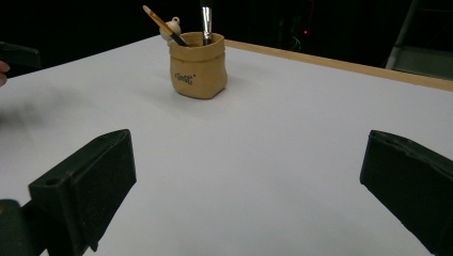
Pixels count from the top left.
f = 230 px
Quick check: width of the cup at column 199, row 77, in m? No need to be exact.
0.08

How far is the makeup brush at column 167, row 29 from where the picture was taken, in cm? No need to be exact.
28

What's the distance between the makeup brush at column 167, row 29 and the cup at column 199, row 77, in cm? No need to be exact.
7

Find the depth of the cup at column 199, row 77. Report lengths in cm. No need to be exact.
31

